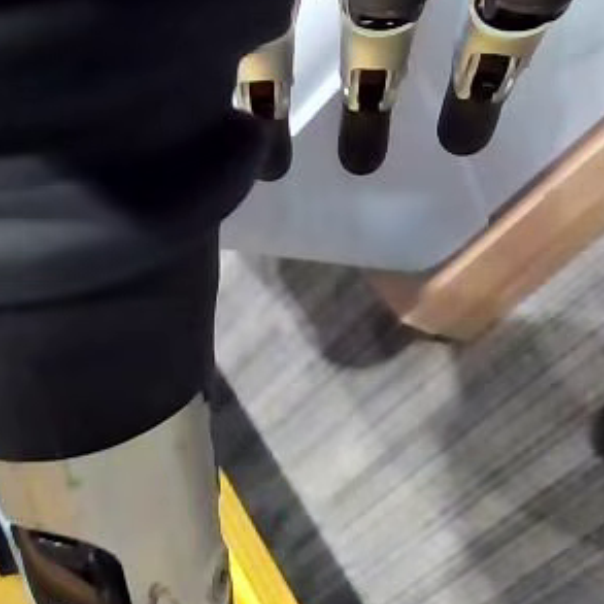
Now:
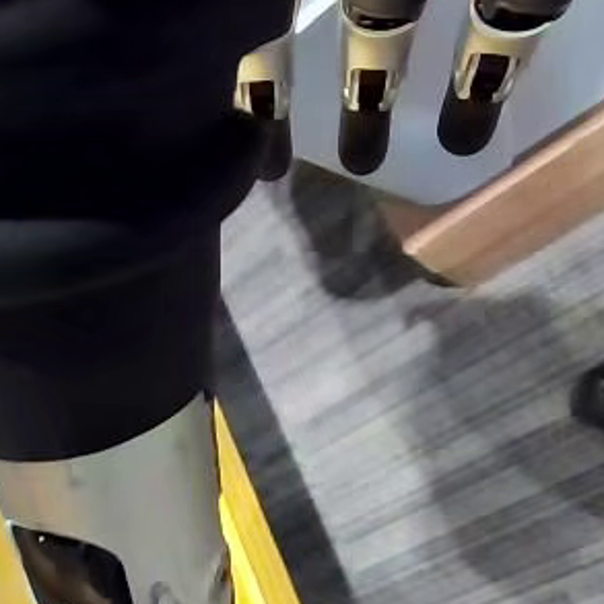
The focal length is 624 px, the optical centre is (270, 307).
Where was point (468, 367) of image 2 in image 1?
[484, 420]
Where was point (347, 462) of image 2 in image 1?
[378, 536]
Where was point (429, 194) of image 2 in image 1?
[412, 262]
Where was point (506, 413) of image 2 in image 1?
[530, 462]
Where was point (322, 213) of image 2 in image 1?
[313, 285]
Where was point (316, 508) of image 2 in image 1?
[354, 589]
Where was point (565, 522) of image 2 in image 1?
out of view
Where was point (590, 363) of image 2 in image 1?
out of view
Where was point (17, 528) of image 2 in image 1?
on the gripper
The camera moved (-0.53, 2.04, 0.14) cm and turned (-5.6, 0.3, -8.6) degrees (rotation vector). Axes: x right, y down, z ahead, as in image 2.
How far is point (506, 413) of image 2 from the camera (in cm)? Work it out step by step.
In image 1: (530, 462)
Lens distortion: small
Corrected for the turn = (530, 462) rotated by (5.6, -0.3, 8.6) degrees = (500, 434)
Disparity in y = 434 - 413 = 21 px
Pixels from centre = 434 - 307 = 127 px
Depth = (focal length · move down - pixels from centre · move ahead) / disparity = (624 · 2.04 - 127 · 0.14) / 21 = (1272.96 - 17.78) / 21 = 1255.18 / 21 = 59.8 cm
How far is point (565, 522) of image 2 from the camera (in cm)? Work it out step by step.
In image 1: out of view, so can't triangulate
Estimated depth ≈ 56.9 cm
